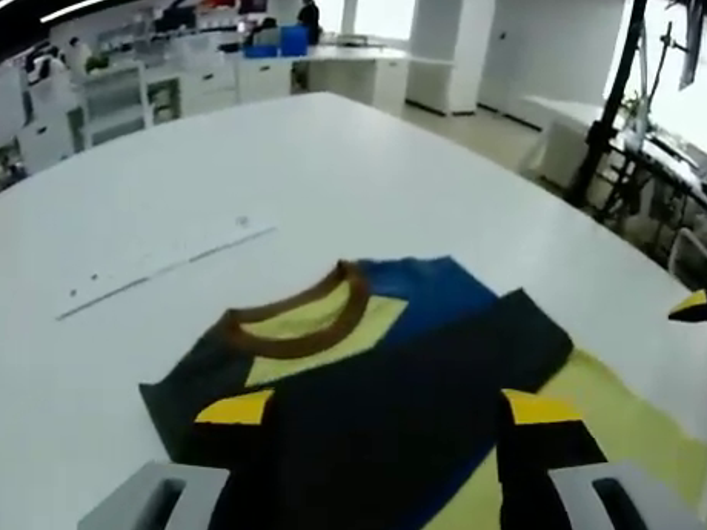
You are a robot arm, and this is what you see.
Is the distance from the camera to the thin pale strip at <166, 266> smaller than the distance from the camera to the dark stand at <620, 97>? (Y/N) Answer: Y
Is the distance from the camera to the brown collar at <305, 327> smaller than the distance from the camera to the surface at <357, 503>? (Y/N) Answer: N
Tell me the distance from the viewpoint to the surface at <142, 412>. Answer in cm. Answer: That's 19.1 cm.
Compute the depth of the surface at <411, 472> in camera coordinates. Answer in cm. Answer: About 17.4 cm from the camera.
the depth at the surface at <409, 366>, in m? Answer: It's about 0.237 m away.
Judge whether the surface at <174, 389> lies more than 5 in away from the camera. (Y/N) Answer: Y
